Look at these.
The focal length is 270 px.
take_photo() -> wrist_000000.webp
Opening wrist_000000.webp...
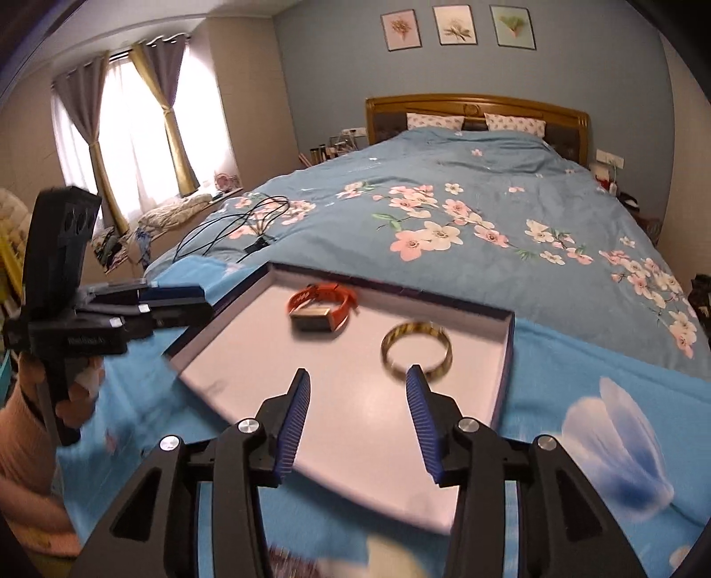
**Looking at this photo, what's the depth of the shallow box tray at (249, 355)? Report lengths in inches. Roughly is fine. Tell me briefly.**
Looks like 10 inches.

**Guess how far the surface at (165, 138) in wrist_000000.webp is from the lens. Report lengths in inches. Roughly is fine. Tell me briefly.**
Roughly 65 inches.

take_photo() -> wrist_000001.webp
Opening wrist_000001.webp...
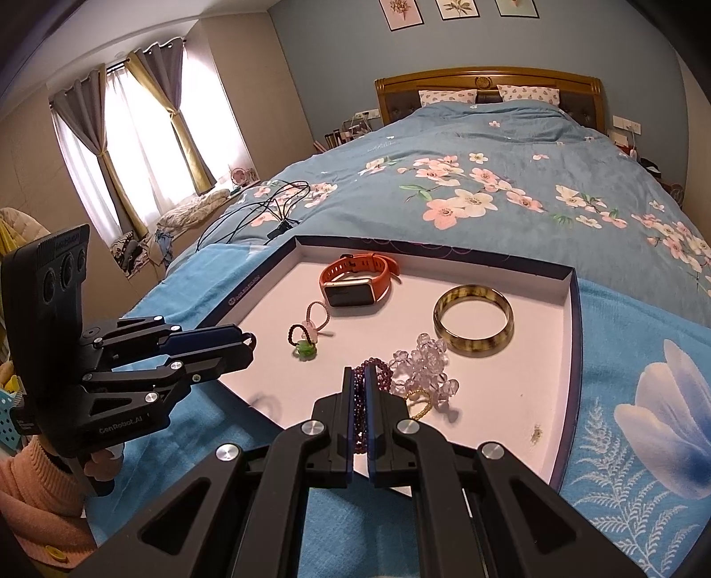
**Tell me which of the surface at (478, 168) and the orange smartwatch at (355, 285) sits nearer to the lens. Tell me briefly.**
Pretty sure it's the orange smartwatch at (355, 285).

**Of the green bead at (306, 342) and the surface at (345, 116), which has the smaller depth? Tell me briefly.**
The green bead at (306, 342) is nearer.

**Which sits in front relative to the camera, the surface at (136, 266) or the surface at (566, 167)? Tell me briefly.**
The surface at (566, 167) sits closer.

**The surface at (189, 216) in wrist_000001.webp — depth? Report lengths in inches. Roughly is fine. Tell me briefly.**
That's 71 inches.

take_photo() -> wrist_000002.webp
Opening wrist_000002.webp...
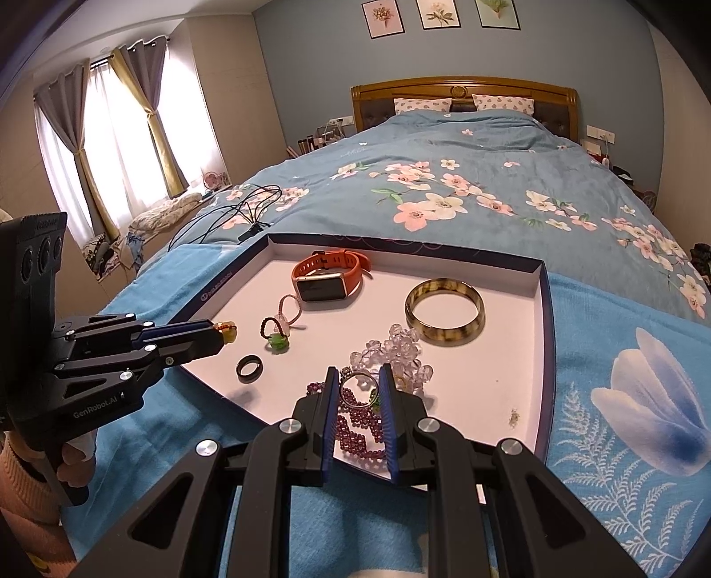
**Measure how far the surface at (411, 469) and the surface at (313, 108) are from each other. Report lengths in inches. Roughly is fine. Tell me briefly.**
Straight line: 113 inches.

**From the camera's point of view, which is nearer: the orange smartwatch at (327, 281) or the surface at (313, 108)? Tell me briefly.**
Closer: the orange smartwatch at (327, 281)

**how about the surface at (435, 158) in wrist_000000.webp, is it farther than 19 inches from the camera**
yes

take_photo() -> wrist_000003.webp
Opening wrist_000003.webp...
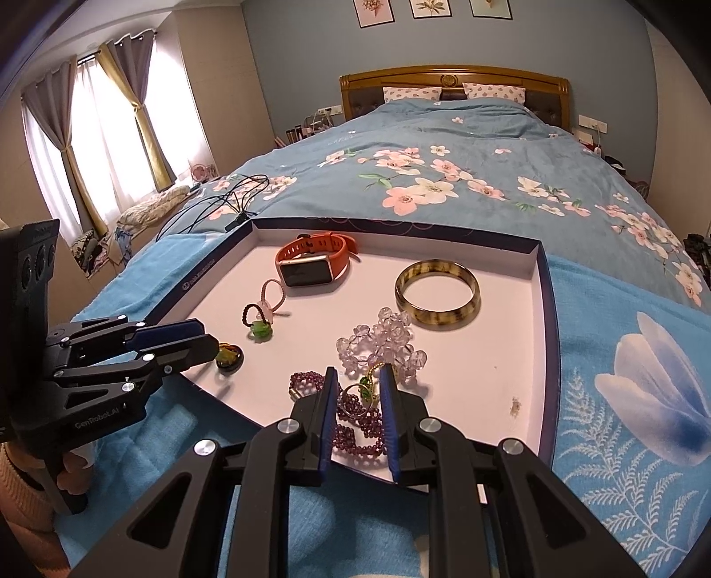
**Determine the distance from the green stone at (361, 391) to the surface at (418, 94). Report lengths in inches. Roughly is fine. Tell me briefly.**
Just about 81 inches.

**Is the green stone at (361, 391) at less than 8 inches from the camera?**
yes

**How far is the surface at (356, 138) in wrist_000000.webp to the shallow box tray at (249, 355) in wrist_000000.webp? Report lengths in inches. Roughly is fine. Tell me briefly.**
roughly 99 inches

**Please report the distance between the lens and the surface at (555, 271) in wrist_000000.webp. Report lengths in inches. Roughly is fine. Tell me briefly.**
17 inches from the camera.

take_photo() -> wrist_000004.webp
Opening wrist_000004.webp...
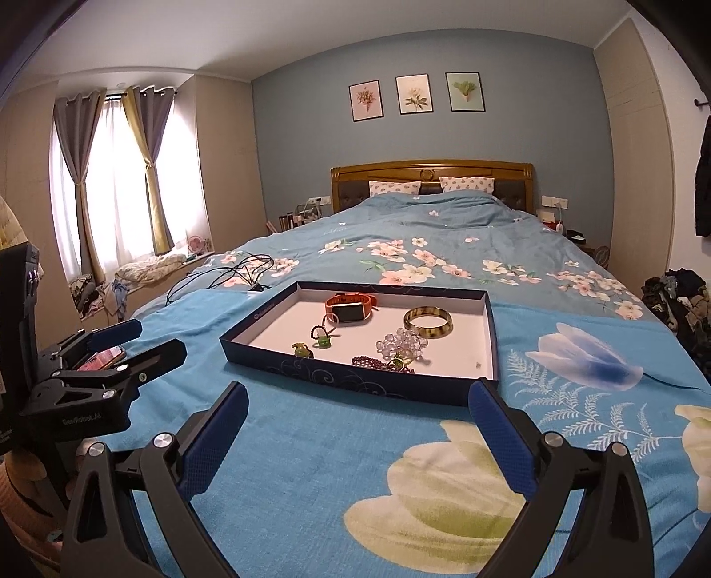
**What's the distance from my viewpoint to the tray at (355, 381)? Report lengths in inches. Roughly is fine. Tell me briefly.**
That's 9 inches.

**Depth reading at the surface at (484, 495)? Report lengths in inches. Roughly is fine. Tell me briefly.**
It's 5 inches away.

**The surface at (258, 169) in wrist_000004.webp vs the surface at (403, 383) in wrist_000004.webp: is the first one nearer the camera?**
no

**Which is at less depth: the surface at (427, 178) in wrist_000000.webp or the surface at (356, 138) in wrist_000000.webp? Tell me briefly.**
The surface at (427, 178) in wrist_000000.webp.

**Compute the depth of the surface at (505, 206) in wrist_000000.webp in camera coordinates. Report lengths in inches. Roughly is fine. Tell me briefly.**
Roughly 28 inches.

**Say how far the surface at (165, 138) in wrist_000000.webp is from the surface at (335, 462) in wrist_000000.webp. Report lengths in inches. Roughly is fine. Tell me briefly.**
Somewhere around 111 inches.

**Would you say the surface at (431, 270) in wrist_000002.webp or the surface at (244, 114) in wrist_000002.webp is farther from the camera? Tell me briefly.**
Looks like the surface at (244, 114) in wrist_000002.webp.

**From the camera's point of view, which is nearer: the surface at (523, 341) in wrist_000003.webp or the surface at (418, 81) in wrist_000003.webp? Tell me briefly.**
It's the surface at (523, 341) in wrist_000003.webp.

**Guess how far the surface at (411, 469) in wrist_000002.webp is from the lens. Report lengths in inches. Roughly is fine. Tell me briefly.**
The camera is 3 inches from the surface at (411, 469) in wrist_000002.webp.

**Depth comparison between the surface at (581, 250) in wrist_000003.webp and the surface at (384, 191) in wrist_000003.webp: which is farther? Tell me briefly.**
The surface at (384, 191) in wrist_000003.webp is the farther one.

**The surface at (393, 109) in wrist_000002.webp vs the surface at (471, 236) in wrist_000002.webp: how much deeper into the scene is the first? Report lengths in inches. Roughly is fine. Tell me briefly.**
Depth difference is 51 inches.

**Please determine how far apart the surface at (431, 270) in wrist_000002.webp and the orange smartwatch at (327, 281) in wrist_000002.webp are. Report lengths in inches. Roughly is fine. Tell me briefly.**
Around 4 inches, point to point.

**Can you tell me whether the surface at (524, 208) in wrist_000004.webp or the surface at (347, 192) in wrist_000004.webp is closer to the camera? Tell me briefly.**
The nearer one is the surface at (524, 208) in wrist_000004.webp.

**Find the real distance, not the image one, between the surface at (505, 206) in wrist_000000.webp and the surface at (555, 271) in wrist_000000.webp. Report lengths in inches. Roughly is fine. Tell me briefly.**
I get 15 inches.

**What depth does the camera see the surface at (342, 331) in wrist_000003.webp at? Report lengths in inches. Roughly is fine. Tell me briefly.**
The camera is 7 inches from the surface at (342, 331) in wrist_000003.webp.

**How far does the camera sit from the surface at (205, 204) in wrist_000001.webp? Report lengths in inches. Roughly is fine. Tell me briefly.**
74 inches from the camera.

